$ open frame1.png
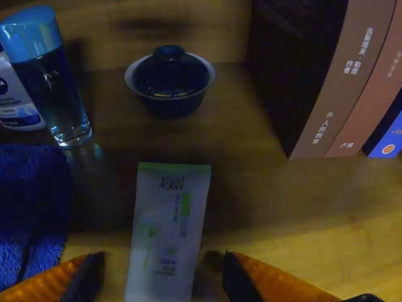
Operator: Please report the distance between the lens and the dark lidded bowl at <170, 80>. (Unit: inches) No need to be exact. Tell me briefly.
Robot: Roughly 8 inches from the viewpoint.
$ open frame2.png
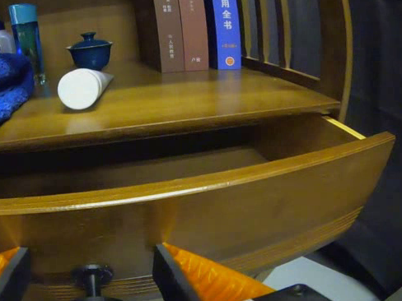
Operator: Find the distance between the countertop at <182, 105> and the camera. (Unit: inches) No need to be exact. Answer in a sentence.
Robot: The depth is 9 inches.
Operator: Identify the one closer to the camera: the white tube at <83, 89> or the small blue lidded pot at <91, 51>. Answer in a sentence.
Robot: The white tube is closer to the camera.
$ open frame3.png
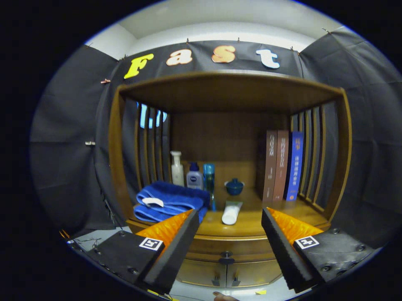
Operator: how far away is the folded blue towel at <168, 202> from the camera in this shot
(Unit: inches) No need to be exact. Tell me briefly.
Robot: Depth: 13 inches.
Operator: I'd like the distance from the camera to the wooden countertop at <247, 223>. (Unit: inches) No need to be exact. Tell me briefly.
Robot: Estimated at 11 inches.
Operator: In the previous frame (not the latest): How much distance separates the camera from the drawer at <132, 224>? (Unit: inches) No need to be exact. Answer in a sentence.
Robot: I'd estimate 5 inches.
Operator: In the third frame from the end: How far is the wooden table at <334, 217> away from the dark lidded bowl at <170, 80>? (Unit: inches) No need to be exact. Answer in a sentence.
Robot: It comes to 7 inches.
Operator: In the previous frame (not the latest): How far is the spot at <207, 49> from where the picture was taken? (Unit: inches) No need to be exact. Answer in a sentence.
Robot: That's 15 inches.
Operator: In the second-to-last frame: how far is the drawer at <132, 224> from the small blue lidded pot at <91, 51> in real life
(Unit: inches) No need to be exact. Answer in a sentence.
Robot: I get 13 inches.
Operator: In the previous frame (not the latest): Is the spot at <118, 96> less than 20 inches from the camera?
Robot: yes
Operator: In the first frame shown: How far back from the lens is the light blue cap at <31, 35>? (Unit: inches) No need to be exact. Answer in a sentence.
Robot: It's about 5 inches away.
